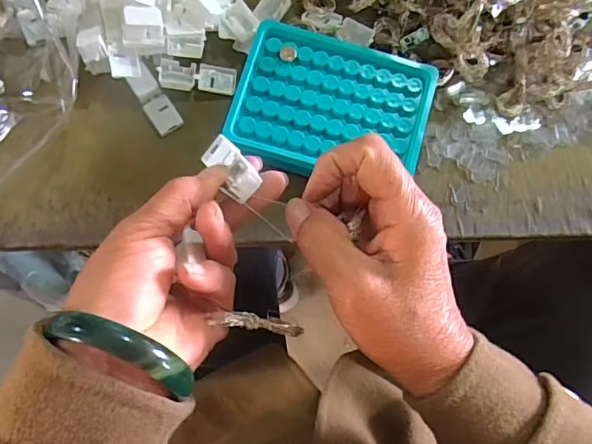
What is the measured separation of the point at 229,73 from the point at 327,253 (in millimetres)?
194

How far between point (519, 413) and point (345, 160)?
145 mm

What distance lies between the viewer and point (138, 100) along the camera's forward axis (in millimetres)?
354

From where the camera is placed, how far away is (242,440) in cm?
41.9

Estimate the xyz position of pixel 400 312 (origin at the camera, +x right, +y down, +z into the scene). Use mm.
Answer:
(47, 41, 225)

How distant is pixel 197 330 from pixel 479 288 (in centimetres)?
35.4

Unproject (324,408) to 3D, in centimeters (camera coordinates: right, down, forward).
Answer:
(2.1, 14.2, 37.7)

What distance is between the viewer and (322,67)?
1.138ft

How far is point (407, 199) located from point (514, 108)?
0.194 m

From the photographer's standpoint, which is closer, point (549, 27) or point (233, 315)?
point (233, 315)

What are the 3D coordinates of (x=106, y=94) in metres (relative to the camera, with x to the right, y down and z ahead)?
(-0.137, -0.092, 0.358)

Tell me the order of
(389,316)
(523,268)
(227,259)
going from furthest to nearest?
(523,268), (227,259), (389,316)

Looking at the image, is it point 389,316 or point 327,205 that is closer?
point 389,316

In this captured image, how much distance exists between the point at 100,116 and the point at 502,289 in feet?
1.247

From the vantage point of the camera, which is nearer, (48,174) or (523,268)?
(48,174)

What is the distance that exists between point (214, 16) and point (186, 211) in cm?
17.1

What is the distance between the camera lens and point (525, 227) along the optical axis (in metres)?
0.355

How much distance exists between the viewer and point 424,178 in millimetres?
360

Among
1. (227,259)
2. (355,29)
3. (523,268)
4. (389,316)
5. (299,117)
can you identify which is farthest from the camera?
(523,268)

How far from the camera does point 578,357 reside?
415 millimetres

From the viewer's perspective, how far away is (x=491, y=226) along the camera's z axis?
0.355 metres

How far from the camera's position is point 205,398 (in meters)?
0.454

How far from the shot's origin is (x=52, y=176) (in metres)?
0.345
